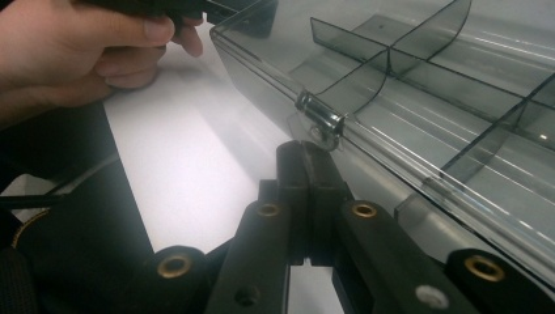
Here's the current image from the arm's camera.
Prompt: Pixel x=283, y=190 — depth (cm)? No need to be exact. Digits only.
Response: 8

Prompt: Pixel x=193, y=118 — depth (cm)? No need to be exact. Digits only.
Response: 19

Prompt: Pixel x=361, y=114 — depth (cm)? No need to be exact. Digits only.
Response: 15

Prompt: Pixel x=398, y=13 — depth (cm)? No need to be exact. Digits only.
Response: 19

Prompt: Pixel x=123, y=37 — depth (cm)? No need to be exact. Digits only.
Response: 17

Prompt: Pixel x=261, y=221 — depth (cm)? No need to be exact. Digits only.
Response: 7

